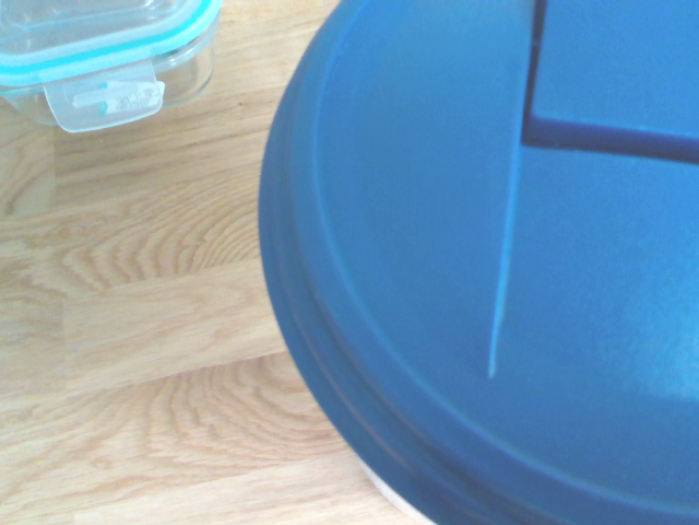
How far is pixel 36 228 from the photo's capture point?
332 mm

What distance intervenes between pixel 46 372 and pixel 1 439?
0.108 feet

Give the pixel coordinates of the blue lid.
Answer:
(492,273)

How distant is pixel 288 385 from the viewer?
0.993ft

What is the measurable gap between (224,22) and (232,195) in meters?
0.110

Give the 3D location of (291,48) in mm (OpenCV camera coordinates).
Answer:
(-34, -117, 374)

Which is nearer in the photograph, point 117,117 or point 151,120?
point 117,117

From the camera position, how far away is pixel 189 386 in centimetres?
30.2

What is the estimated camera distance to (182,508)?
0.283 m

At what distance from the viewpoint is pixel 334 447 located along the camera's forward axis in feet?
0.961

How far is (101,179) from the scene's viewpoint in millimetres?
342

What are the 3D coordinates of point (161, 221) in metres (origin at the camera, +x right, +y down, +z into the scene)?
(-0.095, -0.018, 0.333)

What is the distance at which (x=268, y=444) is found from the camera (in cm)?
29.3

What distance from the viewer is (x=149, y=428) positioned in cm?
29.5

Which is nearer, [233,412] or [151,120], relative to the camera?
[233,412]

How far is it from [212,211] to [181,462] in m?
0.121

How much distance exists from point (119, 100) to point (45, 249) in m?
0.085
